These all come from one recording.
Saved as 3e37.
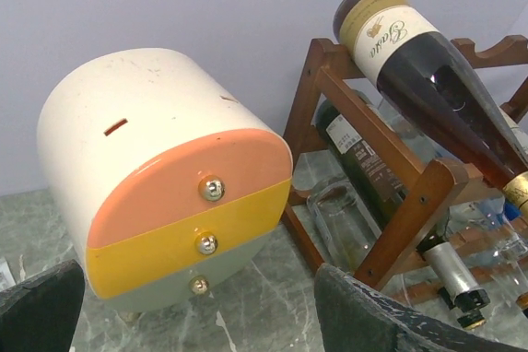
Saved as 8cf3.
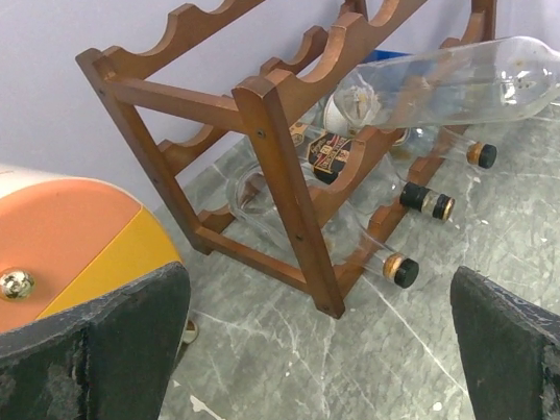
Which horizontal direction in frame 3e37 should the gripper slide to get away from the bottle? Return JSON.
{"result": "left"}
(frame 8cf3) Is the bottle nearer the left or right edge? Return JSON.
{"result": "right"}
